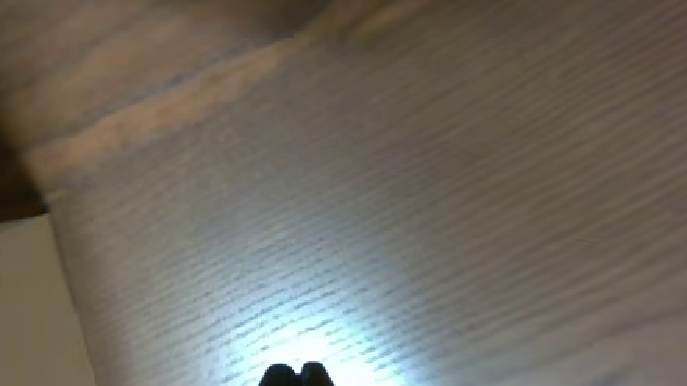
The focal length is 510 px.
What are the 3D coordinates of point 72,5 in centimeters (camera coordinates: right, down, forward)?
(-11.1, -7.7, 19.9)

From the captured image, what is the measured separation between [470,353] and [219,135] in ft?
0.48

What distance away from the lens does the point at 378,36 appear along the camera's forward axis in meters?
0.21

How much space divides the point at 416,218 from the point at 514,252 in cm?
4.5

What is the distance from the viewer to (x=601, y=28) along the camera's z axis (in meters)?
0.21

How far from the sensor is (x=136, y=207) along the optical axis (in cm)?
21.3

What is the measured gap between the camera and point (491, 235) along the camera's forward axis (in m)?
0.22

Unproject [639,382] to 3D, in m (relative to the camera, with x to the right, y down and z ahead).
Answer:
(0.131, 0.085, 0.237)

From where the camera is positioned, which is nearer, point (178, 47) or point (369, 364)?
point (178, 47)

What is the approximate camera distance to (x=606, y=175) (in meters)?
0.22

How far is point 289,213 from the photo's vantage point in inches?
8.53

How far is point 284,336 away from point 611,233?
0.481 feet

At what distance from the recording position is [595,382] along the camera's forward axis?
9.28 inches

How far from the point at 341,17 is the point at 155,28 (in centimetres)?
7.5

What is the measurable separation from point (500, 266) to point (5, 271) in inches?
7.84

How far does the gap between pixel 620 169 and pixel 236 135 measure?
0.16 meters

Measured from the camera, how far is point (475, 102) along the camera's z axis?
0.699 ft

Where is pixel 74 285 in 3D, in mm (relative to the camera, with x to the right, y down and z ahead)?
(-123, 42, 217)

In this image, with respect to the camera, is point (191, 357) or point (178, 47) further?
point (191, 357)

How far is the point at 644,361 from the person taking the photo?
0.23 meters
